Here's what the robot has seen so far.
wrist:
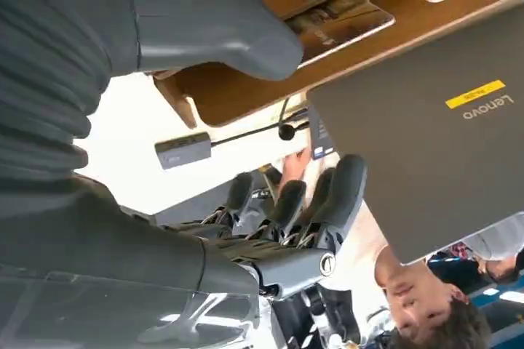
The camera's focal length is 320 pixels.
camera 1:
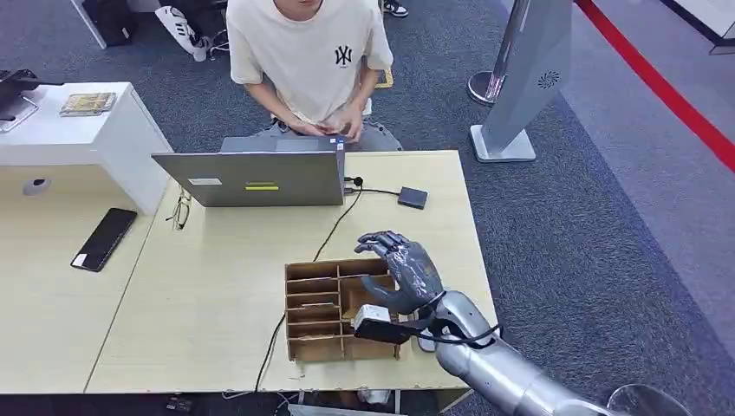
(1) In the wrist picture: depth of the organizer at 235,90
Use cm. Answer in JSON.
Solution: {"result_cm": 16.6}
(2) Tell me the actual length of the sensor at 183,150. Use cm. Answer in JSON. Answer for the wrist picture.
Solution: {"result_cm": 7.0}
